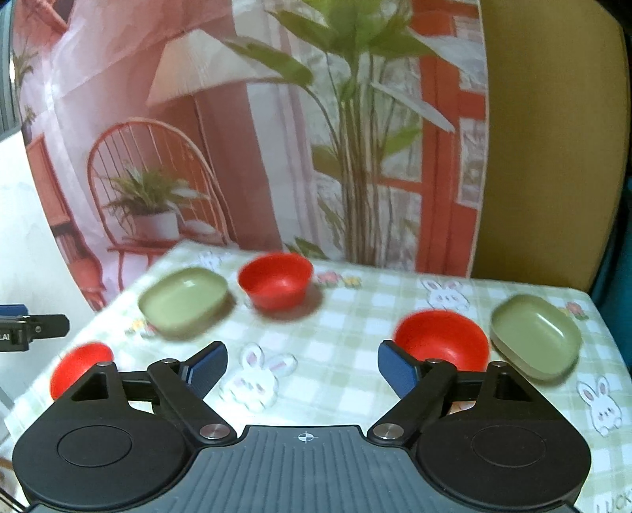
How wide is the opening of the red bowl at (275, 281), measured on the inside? 10.7 cm
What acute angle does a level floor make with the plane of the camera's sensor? 59 degrees
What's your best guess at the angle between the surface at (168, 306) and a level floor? 3 degrees
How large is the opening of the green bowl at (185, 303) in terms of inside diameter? 14.5 cm
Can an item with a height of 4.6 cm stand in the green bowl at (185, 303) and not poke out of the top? No
